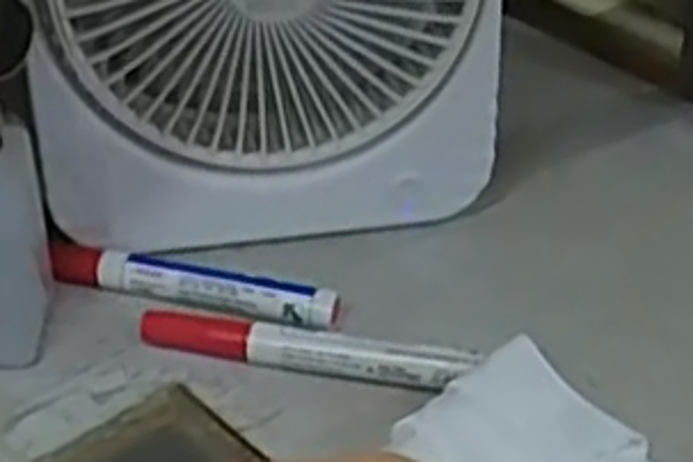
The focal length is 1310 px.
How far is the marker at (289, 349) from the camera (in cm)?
49.5
